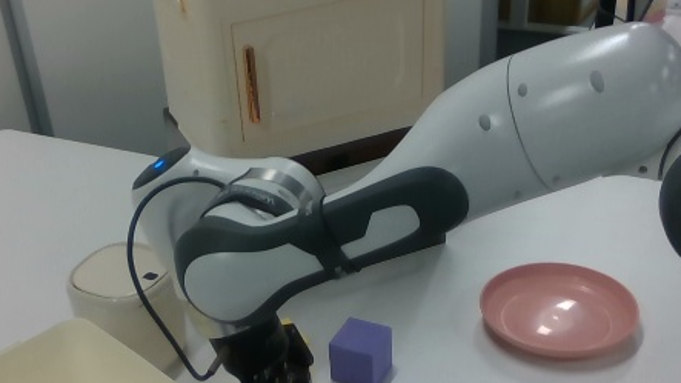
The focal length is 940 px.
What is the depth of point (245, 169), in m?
0.844
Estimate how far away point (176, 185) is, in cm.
85.0
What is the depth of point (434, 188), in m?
0.690
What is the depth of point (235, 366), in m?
0.942
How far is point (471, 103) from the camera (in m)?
0.697
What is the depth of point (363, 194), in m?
0.708
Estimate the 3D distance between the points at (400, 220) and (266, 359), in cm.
28.6
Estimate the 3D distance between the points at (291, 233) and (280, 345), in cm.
24.0
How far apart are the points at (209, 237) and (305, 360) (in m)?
0.322
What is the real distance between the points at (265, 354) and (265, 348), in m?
0.007
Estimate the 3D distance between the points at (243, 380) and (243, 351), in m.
0.038
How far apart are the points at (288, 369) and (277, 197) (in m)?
0.245
